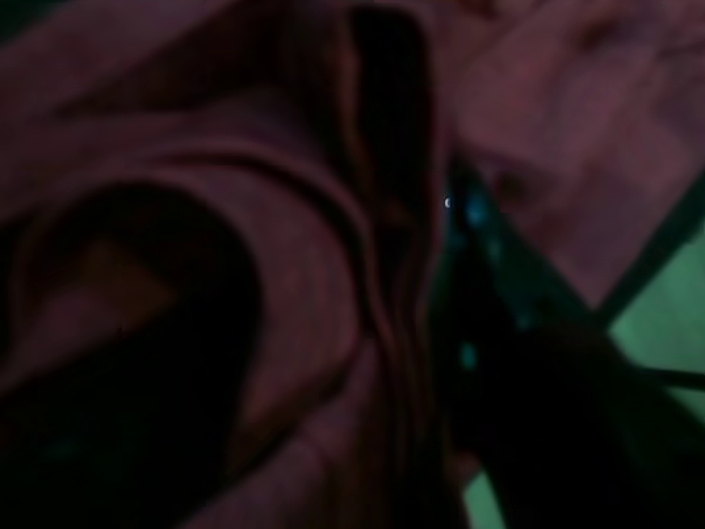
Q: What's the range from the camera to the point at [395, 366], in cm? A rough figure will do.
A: ~10 cm.
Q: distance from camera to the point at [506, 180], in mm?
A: ~197 mm.
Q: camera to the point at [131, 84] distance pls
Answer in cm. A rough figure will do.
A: ~15 cm.
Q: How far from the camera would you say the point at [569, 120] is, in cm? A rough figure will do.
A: ~21 cm.
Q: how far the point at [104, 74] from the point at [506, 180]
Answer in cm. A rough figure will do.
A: ~11 cm.
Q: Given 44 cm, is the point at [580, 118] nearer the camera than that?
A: Yes.
